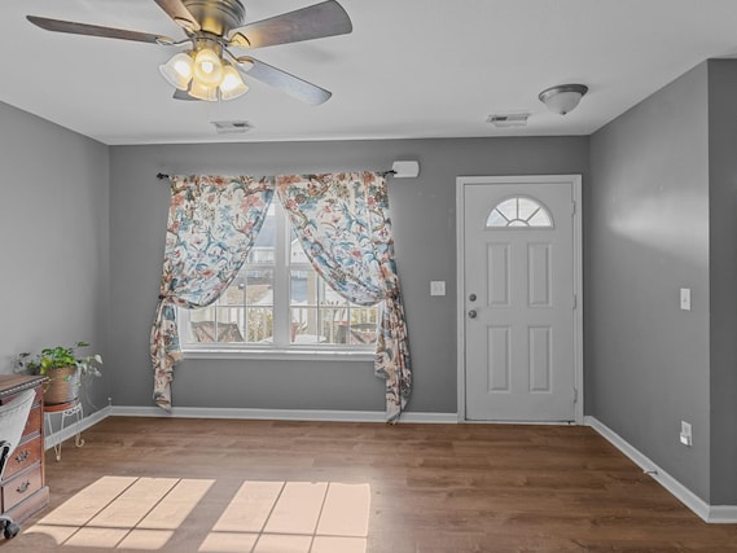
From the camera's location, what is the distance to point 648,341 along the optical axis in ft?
10.4

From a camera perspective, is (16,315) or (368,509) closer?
(368,509)

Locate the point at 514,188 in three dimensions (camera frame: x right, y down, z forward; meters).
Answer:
(1.23, -0.74, 4.02)

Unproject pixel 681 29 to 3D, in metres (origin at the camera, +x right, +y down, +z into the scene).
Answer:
(1.47, -1.16, 2.24)

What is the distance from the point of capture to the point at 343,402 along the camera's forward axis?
4127mm

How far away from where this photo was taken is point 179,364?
420 centimetres

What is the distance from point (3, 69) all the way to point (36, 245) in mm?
1276

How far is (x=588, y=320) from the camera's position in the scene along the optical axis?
157 inches

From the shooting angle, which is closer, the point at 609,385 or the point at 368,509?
the point at 368,509

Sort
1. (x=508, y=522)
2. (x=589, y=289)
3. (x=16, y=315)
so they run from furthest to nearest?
(x=589, y=289), (x=16, y=315), (x=508, y=522)

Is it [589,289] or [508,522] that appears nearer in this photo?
[508,522]

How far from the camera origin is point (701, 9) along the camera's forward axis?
2076mm

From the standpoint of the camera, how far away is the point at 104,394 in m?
4.19

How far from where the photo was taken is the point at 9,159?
3.18 metres

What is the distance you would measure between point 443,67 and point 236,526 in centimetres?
271

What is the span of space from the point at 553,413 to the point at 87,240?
4.19 m

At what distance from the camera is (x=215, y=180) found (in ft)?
13.6

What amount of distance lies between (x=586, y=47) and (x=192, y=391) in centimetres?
387

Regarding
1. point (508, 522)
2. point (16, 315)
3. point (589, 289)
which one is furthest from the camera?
point (589, 289)

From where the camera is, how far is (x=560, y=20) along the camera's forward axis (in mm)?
2147

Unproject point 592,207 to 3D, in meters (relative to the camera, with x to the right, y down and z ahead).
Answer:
(1.85, -0.57, 3.96)

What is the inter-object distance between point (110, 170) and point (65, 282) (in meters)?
1.13

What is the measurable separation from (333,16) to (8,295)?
298cm
